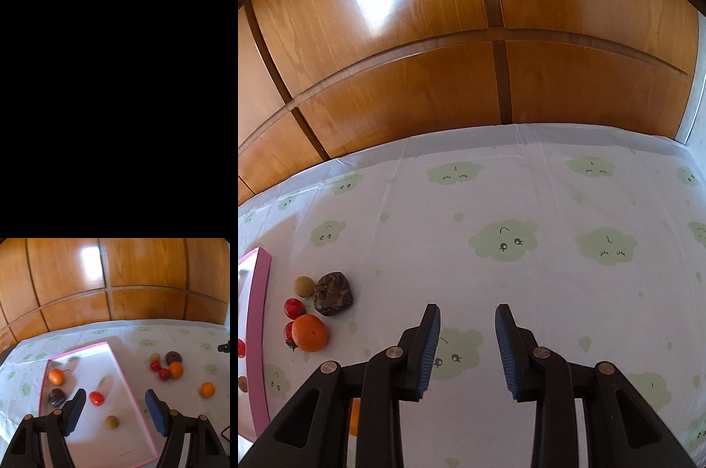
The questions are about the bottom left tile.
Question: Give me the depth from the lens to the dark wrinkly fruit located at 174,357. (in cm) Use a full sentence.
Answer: From where the picture was taken, the dark wrinkly fruit located at 174,357 is about 25.1 cm away.

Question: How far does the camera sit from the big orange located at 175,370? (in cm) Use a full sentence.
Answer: Relative to the camera, the big orange located at 175,370 sits at a depth of 21.1 cm.

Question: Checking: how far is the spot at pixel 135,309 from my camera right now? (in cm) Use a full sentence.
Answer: Along the camera's viewing axis, the spot at pixel 135,309 is 48.2 cm out.

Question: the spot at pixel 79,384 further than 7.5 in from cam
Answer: yes

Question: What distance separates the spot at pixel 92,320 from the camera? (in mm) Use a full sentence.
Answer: From the lens, the spot at pixel 92,320 is about 521 mm away.

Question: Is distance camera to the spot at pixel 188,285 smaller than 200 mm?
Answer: no

